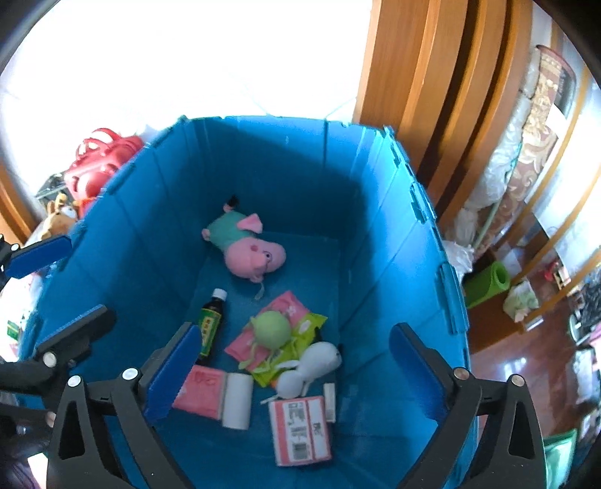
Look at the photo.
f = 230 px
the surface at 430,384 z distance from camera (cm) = 6.6
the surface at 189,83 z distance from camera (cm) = 42.9
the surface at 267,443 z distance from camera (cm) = 26.9
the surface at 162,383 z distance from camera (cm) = 6.6
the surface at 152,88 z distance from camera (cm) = 40.0
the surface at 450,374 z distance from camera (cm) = 6.4
